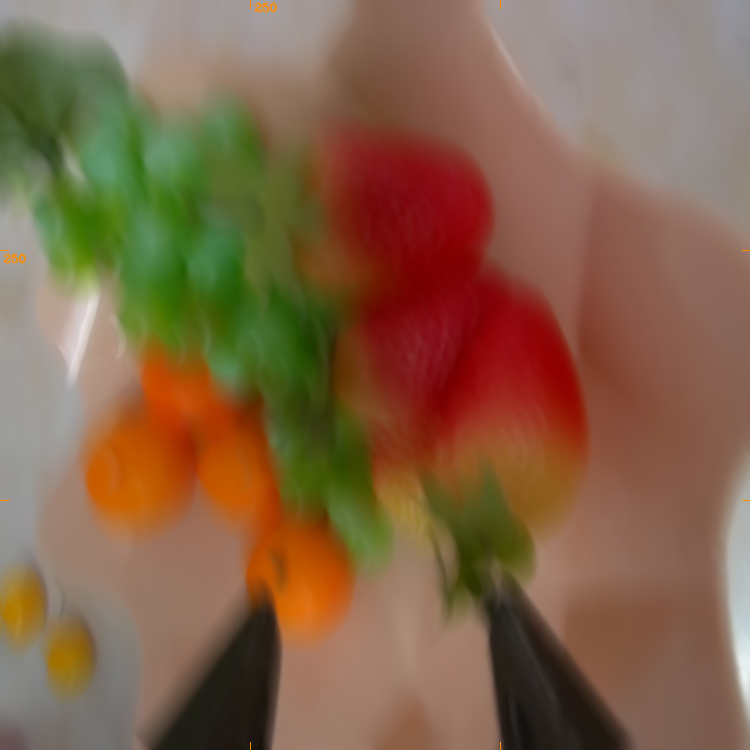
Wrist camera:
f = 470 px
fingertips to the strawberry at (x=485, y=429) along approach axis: 3.2 cm.
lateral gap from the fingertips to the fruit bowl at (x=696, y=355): Right: 6.3 cm.
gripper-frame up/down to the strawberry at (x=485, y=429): Up: 2.2 cm.
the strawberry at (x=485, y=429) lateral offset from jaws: Right: 2.4 cm.
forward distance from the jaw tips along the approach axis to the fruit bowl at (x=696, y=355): 2.3 cm.
